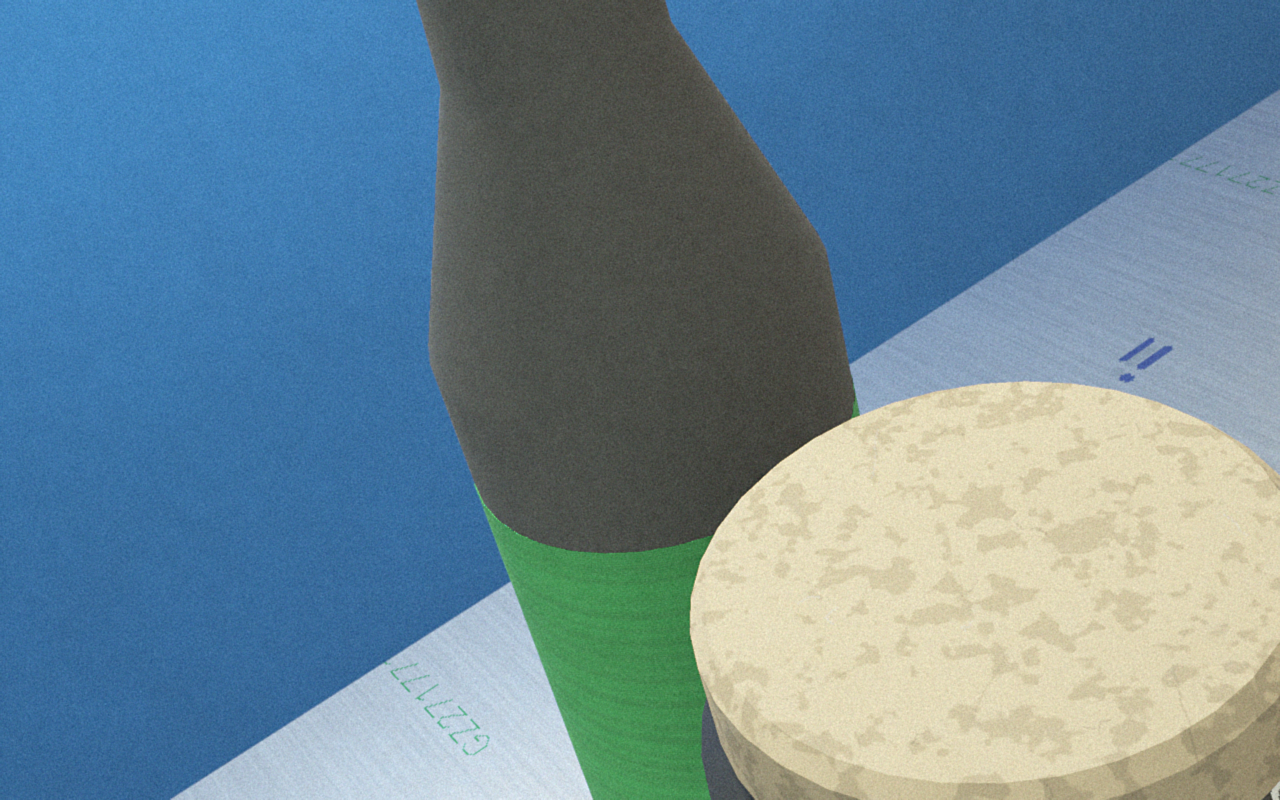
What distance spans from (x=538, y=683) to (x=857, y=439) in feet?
0.697

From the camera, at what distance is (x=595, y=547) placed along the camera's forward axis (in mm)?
238

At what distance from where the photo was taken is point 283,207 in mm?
503

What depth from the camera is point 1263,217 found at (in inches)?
18.51

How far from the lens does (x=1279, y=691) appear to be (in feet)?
0.493

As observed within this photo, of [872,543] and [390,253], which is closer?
[872,543]

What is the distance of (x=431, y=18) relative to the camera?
213 millimetres

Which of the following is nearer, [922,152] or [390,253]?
[390,253]

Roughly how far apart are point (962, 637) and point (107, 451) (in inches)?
15.25

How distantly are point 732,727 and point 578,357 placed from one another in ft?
0.232

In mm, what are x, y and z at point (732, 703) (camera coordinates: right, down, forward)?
(9, 29, 163)

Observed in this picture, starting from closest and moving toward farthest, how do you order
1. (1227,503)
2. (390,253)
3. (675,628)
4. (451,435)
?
1. (1227,503)
2. (675,628)
3. (390,253)
4. (451,435)

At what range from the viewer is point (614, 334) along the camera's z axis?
220mm

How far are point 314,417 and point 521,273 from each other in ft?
1.079

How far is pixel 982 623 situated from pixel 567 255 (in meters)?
0.080

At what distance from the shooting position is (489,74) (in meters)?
0.211

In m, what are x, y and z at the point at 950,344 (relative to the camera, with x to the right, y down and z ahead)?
(0.084, -0.015, 0.457)

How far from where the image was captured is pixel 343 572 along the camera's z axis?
0.565 m

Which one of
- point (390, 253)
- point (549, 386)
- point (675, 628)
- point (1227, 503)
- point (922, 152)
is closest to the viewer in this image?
point (1227, 503)

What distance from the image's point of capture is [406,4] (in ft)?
1.646

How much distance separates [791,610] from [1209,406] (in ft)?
0.889

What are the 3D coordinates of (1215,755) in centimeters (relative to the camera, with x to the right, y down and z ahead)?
(5.0, 3.1, 14.7)
